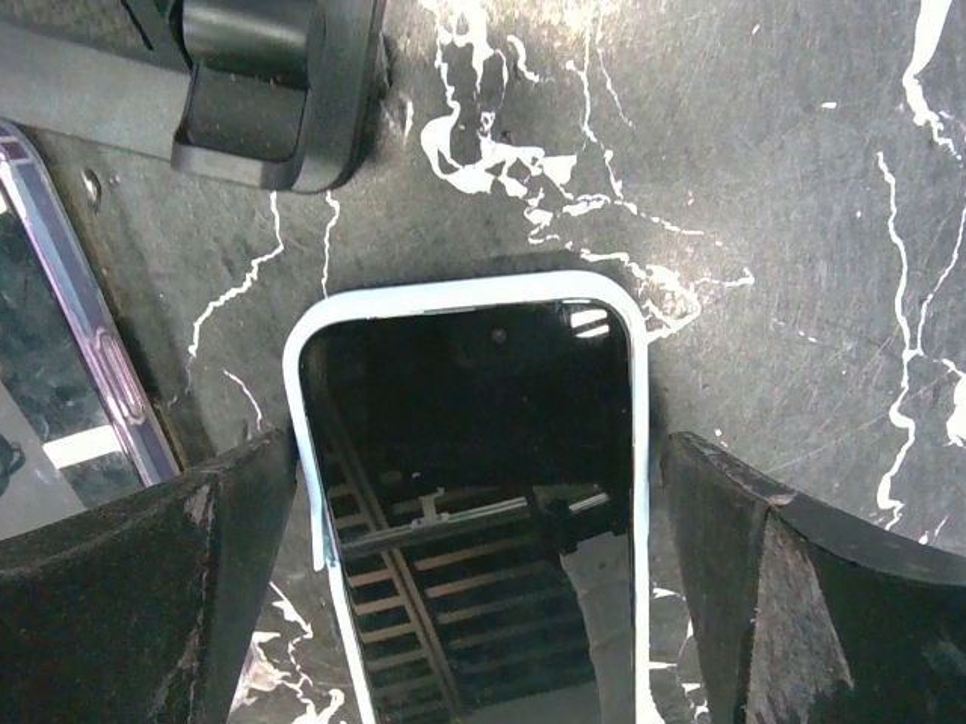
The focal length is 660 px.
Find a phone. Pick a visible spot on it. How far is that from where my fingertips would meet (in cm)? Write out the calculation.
Where the fingertips would meet: pixel (475, 446), depth ≈ 14.9 cm
Phone: pixel (467, 383), depth ≈ 14.3 cm
Ahead = object depth − fingertip depth = 14.3 − 14.9 = -0.6 cm
Right of the fingertips ≈ -0.1 cm
Down from the fingertips ≈ -1.4 cm
Total distance = √(ahead² + right² + down²) = √((-0.6)² + (-0.1)² + (-1.4)²) = 1.5 cm
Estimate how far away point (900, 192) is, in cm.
14.0
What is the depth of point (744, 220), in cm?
14.1
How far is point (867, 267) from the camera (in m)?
0.15
